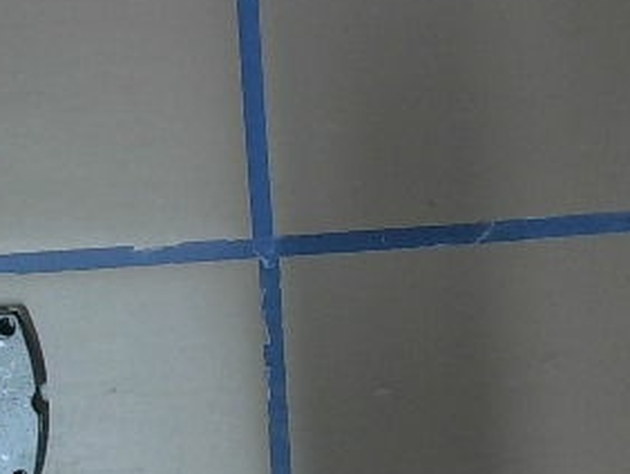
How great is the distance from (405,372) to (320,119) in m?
0.127

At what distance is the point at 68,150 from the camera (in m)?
0.479

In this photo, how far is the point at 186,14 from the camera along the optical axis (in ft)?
1.571

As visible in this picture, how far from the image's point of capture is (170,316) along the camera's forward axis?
49.0 centimetres

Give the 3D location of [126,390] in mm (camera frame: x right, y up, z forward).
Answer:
(-91, -74, 490)

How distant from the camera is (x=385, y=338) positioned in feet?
1.640

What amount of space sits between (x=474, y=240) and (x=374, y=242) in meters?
0.047

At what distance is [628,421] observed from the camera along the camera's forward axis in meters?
0.514

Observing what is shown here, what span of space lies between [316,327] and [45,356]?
0.428 ft

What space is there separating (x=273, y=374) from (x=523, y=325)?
0.396 feet

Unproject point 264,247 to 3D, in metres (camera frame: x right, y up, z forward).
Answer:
(-0.024, -0.005, 0.491)

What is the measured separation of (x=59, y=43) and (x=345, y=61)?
0.436 feet

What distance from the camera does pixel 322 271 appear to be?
49.5cm

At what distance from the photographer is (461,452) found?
0.508 metres

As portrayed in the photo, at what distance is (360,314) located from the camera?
1.634 ft

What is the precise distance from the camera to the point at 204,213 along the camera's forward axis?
487mm

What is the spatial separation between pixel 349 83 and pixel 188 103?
0.075 metres

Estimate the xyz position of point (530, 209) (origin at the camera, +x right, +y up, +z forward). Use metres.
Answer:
(0.100, 0.013, 0.501)
